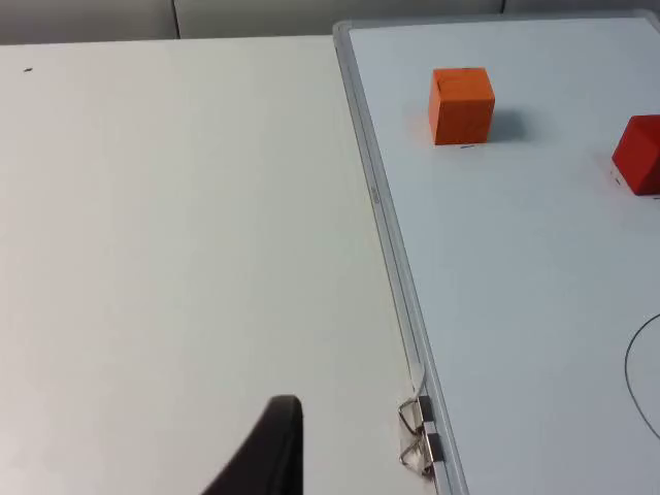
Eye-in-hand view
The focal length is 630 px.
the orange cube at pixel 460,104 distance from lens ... 57.0 cm
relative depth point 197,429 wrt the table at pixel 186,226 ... -11.9 cm
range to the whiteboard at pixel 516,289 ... 49.3 cm
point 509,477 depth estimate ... 39.5 cm
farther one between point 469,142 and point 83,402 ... Point 469,142
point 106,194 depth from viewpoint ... 55.8 cm
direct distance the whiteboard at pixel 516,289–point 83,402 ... 32.4 cm
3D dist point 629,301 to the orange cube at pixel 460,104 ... 22.1 cm
